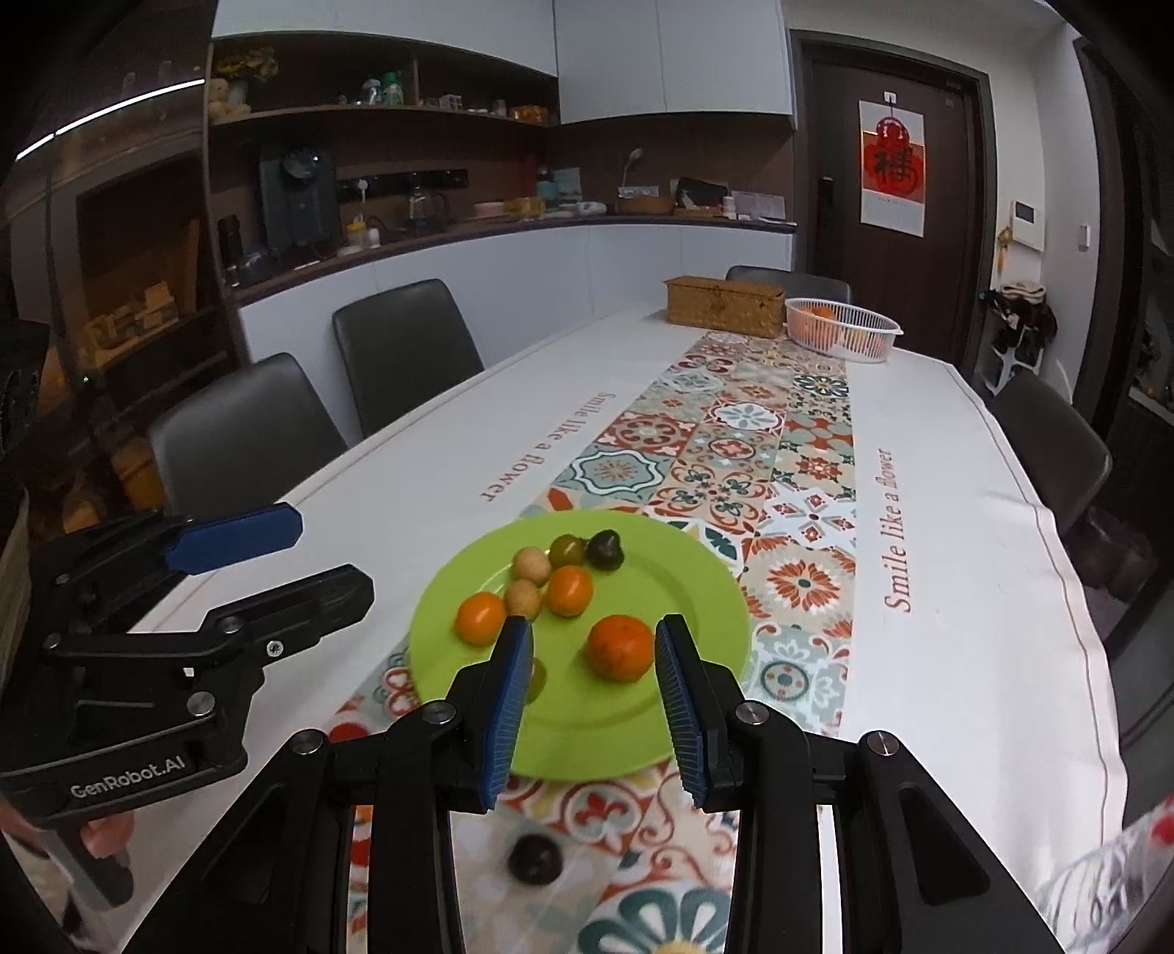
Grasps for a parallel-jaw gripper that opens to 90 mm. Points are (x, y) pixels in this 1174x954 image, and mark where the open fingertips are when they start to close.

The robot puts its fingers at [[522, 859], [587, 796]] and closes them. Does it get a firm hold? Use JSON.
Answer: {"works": false, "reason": "finger_hits_object"}

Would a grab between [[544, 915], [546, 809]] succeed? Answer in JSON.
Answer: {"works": true}

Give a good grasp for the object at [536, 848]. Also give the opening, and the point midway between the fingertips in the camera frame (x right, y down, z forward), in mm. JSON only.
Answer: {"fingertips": [[504, 892], [572, 831]], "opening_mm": 48, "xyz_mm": [-26, 171, 166]}

